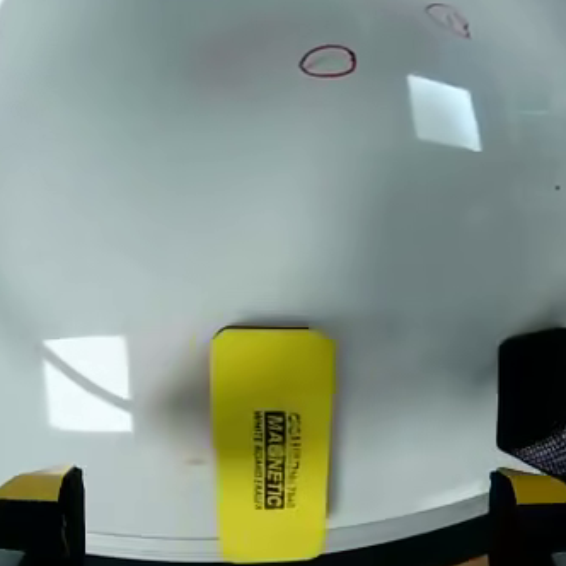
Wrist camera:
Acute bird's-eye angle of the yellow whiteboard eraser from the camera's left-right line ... 89 deg
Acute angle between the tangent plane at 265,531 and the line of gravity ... 87 deg
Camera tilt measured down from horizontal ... 82 deg
